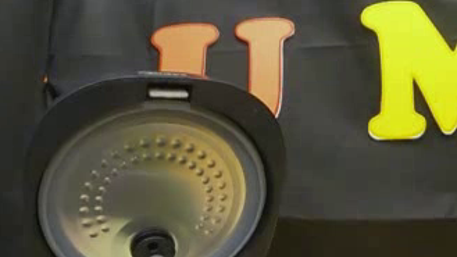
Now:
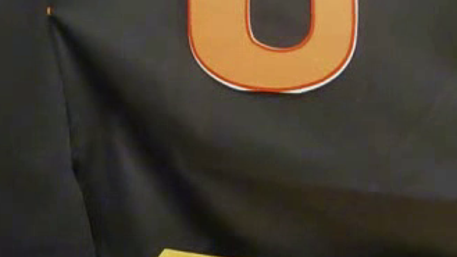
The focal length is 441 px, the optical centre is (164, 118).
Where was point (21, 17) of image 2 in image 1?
[21, 79]
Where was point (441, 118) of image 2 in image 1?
[346, 158]
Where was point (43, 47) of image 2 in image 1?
[33, 108]
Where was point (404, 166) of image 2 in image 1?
[321, 197]
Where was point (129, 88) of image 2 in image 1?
hidden
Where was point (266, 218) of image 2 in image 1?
hidden
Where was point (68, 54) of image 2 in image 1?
[54, 115]
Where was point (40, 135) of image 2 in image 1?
[19, 179]
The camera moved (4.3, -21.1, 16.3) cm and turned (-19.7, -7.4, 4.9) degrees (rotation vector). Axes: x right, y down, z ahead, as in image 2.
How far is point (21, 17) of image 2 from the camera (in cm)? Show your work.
Match in image 1: (21, 79)
Lens distortion: too large to triangulate
Estimated depth ≈ 83.6 cm
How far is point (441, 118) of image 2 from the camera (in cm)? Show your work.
Match in image 1: (346, 158)
Lens distortion: too large to triangulate
Estimated depth ≈ 54.5 cm
